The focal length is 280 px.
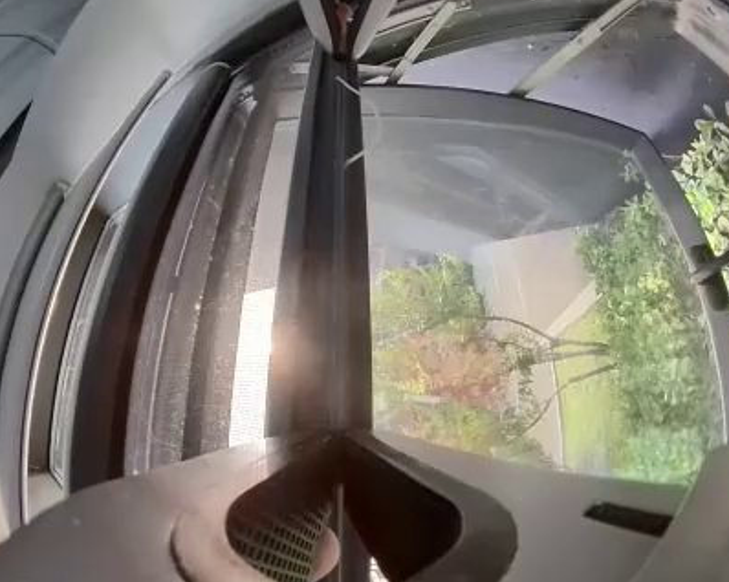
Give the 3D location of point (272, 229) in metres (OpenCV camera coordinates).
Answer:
(-0.114, -0.077, 0.328)

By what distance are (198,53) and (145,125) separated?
0.625 ft

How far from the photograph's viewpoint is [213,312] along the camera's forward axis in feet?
0.79

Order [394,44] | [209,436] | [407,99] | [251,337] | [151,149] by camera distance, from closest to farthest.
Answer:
[209,436] < [251,337] < [394,44] < [407,99] < [151,149]

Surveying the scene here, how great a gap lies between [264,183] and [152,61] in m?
0.35

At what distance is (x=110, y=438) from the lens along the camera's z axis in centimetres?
14.8

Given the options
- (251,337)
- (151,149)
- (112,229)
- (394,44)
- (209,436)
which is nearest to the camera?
(209,436)

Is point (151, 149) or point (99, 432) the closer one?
point (99, 432)

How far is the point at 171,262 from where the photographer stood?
212mm

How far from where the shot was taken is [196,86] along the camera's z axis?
1.001 feet

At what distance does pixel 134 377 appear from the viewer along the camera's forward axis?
171 millimetres

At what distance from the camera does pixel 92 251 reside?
594mm

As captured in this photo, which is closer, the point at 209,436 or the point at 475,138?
the point at 209,436

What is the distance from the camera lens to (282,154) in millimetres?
384

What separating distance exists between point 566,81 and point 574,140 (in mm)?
113

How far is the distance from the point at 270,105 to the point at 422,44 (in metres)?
0.26

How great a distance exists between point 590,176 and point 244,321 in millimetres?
638

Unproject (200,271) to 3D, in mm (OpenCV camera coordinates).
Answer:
(-152, -18, 233)

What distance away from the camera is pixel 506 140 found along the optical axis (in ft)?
1.45

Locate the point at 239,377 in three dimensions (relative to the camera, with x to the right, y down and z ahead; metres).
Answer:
(-0.124, 0.088, 0.254)

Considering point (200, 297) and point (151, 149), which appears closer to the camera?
point (200, 297)

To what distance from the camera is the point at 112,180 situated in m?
0.53

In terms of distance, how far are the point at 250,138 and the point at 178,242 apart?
0.686 ft
